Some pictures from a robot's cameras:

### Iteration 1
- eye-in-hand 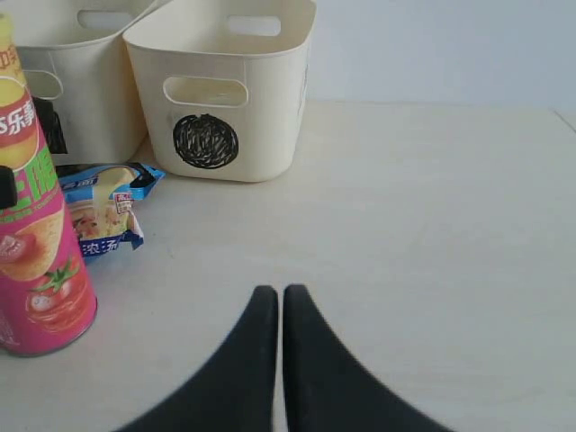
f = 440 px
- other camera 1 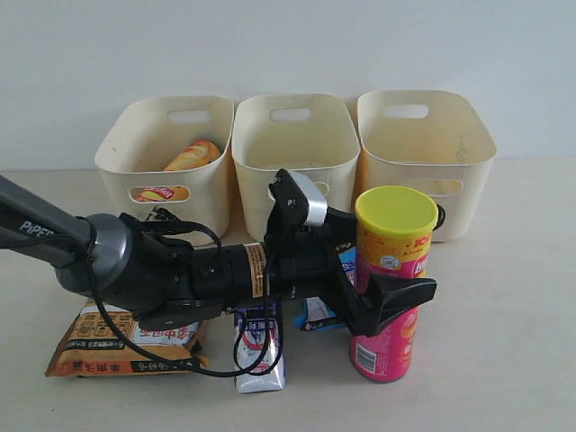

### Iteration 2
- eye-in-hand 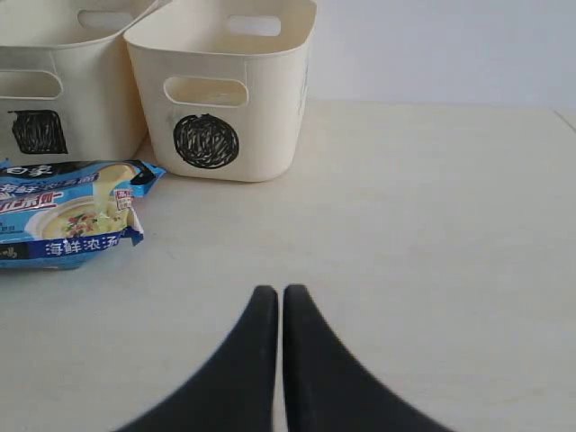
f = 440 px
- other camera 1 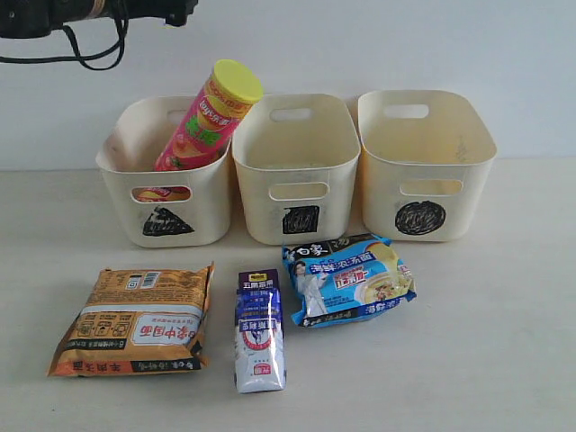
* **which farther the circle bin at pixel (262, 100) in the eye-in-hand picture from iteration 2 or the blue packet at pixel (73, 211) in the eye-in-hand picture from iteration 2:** circle bin
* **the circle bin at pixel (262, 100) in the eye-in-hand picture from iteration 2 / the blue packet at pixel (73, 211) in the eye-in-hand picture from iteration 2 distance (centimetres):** 18.7
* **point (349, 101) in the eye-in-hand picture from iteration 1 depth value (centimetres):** 66.6
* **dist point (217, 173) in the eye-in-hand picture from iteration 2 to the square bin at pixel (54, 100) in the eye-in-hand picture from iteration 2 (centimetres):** 16.6
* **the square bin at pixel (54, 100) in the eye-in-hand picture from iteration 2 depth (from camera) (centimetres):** 41.6
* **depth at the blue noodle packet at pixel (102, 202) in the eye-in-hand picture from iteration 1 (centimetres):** 35.2
